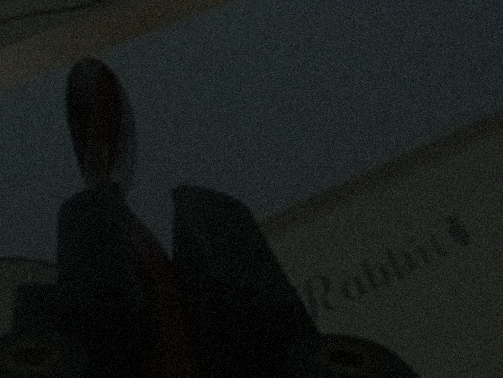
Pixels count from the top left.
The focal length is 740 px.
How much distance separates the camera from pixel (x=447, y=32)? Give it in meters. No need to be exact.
Pixel (x=447, y=32) lies at roughly 0.51 m from the camera.
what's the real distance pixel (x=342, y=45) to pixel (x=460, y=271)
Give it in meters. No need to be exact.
The direct distance between pixel (x=342, y=45) and pixel (x=460, y=271) works out to 0.21 m.
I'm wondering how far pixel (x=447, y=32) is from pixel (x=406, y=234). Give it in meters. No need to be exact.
Between pixel (x=406, y=234) and pixel (x=447, y=32), the distance is 0.20 m.
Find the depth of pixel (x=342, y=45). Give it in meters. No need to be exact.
The distance from the camera to pixel (x=342, y=45) is 0.50 m.
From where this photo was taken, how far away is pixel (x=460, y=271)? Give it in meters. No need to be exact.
From the lens, pixel (x=460, y=271) is about 0.34 m away.
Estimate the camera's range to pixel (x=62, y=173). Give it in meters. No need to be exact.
Looking through the camera, pixel (x=62, y=173) is about 0.41 m away.
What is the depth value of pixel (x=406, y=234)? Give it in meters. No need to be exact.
The range from the camera to pixel (x=406, y=234) is 0.36 m.
